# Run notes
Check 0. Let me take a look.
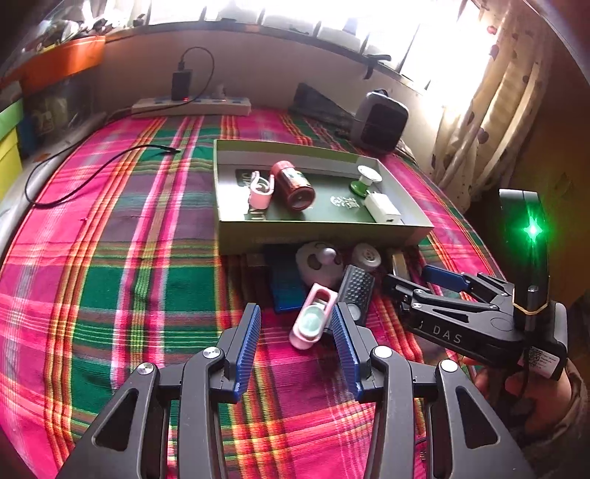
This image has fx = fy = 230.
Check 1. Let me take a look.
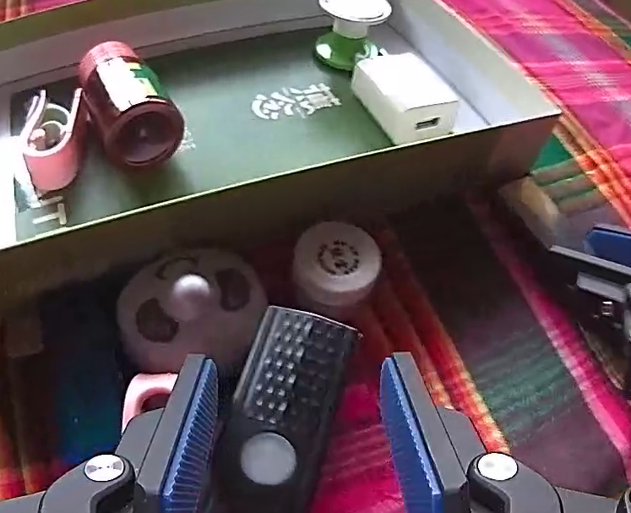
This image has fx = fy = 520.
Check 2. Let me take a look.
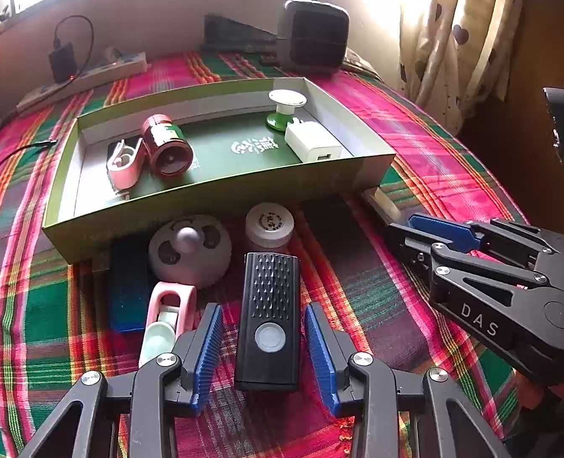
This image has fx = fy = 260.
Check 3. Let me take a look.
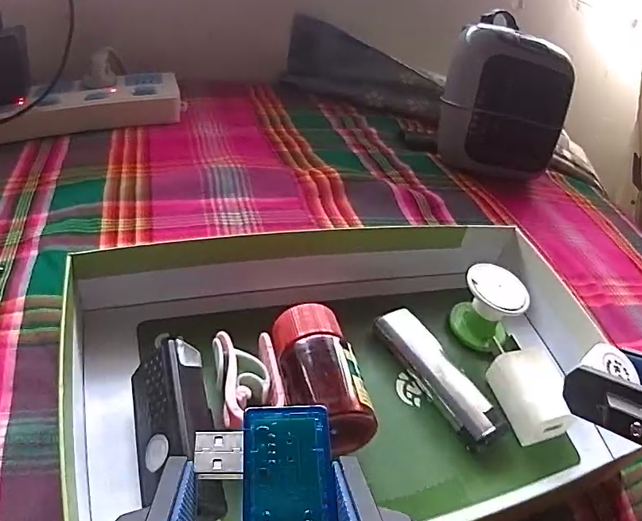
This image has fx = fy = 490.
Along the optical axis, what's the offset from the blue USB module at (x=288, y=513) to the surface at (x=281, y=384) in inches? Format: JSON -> {"value_in": 3.0}
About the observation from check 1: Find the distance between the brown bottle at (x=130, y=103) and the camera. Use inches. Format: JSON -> {"value_in": 6.6}
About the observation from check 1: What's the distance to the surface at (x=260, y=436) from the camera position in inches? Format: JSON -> {"value_in": 4.7}
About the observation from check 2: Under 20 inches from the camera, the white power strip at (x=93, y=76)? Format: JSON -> {"value": true}
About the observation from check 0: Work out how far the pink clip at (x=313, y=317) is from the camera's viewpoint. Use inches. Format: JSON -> {"value_in": 5.5}
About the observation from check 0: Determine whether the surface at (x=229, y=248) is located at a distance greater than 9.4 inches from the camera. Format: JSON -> {"value": false}
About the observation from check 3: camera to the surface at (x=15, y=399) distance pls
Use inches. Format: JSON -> {"value_in": 6.6}
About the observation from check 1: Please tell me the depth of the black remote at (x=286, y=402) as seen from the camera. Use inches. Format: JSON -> {"value_in": 4.9}
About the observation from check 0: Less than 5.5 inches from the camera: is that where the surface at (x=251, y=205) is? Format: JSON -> {"value": false}
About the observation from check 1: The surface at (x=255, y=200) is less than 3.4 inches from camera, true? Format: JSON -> {"value": false}
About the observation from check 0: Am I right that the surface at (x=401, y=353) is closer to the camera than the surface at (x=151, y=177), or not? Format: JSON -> {"value": true}
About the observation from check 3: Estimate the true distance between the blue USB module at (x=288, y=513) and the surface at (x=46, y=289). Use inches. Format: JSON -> {"value_in": 7.1}
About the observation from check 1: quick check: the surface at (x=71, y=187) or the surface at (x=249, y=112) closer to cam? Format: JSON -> {"value": "surface at (x=71, y=187)"}
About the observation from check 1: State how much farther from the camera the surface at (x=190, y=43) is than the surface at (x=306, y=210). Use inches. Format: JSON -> {"value_in": 3.1}
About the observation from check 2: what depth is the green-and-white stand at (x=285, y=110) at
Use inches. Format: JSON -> {"value_in": 8.7}
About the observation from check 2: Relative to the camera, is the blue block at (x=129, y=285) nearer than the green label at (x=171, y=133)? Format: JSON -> {"value": true}
